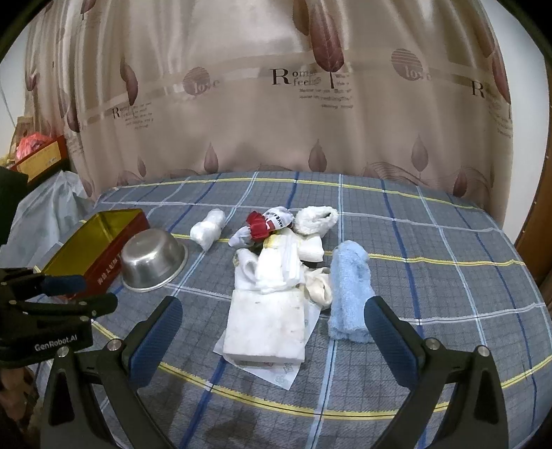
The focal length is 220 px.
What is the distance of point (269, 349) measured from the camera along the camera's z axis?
6.24 inches

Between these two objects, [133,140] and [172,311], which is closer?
[172,311]

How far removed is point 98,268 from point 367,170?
23.52 inches

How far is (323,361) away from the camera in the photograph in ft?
0.58

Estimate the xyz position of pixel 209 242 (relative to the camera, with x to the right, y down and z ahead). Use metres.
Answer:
(-0.103, 0.028, 0.323)

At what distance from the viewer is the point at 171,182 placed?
0.59 metres

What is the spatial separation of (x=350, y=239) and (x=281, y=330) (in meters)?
0.21

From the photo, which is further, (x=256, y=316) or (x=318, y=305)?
(x=318, y=305)

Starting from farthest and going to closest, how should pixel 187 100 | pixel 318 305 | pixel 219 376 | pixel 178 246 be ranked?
pixel 187 100 → pixel 178 246 → pixel 318 305 → pixel 219 376

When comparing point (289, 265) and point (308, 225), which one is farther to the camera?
point (308, 225)

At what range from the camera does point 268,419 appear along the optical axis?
0.13 metres

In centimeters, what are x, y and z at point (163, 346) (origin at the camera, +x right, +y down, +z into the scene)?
(-5.0, 5.3, 7.5)

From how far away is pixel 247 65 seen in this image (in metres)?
0.40

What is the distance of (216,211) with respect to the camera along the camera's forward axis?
1.136 ft

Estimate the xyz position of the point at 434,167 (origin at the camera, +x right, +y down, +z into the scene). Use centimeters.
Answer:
(41.1, -15.3, 43.7)

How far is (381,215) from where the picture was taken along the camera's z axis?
0.38 metres

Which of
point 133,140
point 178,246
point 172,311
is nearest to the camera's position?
point 172,311

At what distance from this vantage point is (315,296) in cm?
21.5

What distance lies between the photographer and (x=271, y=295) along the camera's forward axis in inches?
7.77

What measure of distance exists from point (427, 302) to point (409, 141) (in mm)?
390

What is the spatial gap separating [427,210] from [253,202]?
0.39 meters

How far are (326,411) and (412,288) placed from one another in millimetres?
191

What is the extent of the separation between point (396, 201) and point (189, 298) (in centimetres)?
43.8
